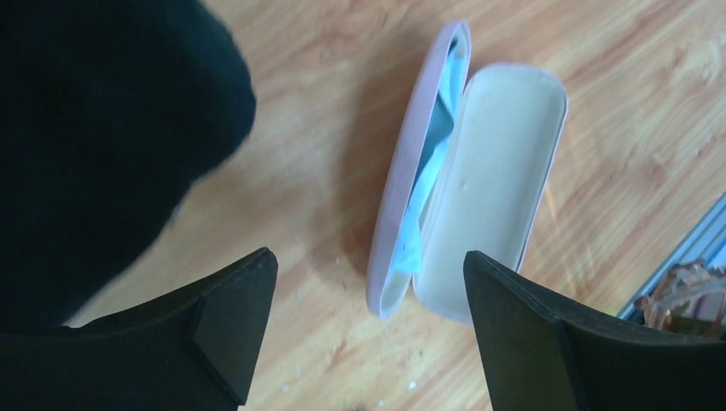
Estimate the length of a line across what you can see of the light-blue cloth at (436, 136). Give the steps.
Physical size ≈ 12.3 cm
Endpoints: (403, 274), (456, 57)
Size in pixels = √((456 − 403)² + (274 − 57)²) = 223 px
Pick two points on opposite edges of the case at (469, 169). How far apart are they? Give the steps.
Physical size ≈ 15.7 cm
Endpoints: (428, 306), (501, 64)
Size in pixels = √((501 − 428)² + (306 − 64)²) = 253 px
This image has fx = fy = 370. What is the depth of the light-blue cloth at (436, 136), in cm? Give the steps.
Distance from the camera = focal length × physical size ÷ size in pixels = 370 × 12.3 ÷ 223 = 20.4 cm
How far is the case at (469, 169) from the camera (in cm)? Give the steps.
Distance from the camera = focal length × physical size ÷ size in pixels = 370 × 15.7 ÷ 253 = 23.0 cm
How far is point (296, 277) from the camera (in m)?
0.209
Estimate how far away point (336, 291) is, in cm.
22.2
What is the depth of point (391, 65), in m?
0.210
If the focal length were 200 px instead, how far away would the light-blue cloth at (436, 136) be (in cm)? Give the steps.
Distance from the camera = focal length × physical size ÷ size in pixels = 200 × 12.3 ÷ 223 = 11.0 cm
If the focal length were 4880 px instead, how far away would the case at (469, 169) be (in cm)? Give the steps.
Distance from the camera = focal length × physical size ÷ size in pixels = 4880 × 15.7 ÷ 253 = 302.8 cm
